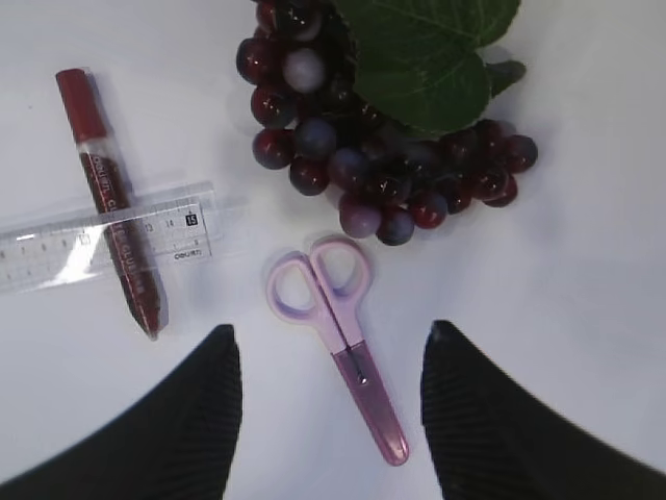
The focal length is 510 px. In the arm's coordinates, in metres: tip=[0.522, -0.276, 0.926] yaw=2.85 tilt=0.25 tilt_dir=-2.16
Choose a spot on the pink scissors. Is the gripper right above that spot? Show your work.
Pink scissors: at (337, 328)
Where the gripper would land: (304, 231)
Error right in the image ≈ 0.016 m
Error up in the image ≈ -0.049 m
Image right, in the arm's axes = (cos(yaw), sin(yaw)) = (cos(2.85), sin(2.85)) = (-0.958, 0.287)
Image up, in the arm's axes = (-sin(yaw), cos(yaw)) = (-0.287, -0.958)
Move = error right * image right + error up * image up = 0.016 * (-0.958, 0.287) + (-0.049) * (-0.287, -0.958) = (-0.001, 0.052) m
Goal = tip + move = (0.522, -0.276) + (-0.001, 0.052) = (0.521, -0.224) m
Length of the move = sqrt((-0.001)^2 + 0.052^2) = 0.052 m
Lined up (within 0.02 m)? 0.052 >= 0.02, so no
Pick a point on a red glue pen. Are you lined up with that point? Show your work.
Red glue pen: at (111, 199)
Where the gripper would land: (304, 231)
Error right in the image ≈ -0.089 m
Error up in the image ≈ 0.018 m
Image right, in the arm's axes = (cos(yaw), sin(yaw)) = (cos(2.85), sin(2.85)) = (-0.958, 0.287)
Image up, in the arm's axes = (-sin(yaw), cos(yaw)) = (-0.287, -0.958)
Move = error right * image right + error up * image up = -0.089 * (-0.958, 0.287) + 0.018 * (-0.287, -0.958) = (0.080, -0.043) m
Goal = tip + move = (0.522, -0.276) + (0.080, -0.043) = (0.602, -0.319) m
Length of the move = sqrt(0.080^2 + (-0.043)^2) = 0.091 m
Lined up (within 0.02 m)? 0.091 >= 0.02, so no
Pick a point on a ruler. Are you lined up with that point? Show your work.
Ruler: at (104, 245)
Where the gripper would land: (304, 231)
Error right in the image ≈ -0.093 m
Error up in the image ≈ -0.003 m
Image right, in the arm's axes = (cos(yaw), sin(yaw)) = (cos(2.85), sin(2.85)) = (-0.958, 0.287)
Image up, in the arm's axes = (-sin(yaw), cos(yaw)) = (-0.287, -0.958)
Move = error right * image right + error up * image up = -0.093 * (-0.958, 0.287) + (-0.003) * (-0.287, -0.958) = (0.090, -0.024) m
Goal = tip + move = (0.522, -0.276) + (0.090, -0.024) = (0.612, -0.300) m
Length of the move = sqrt(0.090^2 + (-0.024)^2) = 0.093 m
Lined up (within 0.02 m)? 0.093 >= 0.02, so no
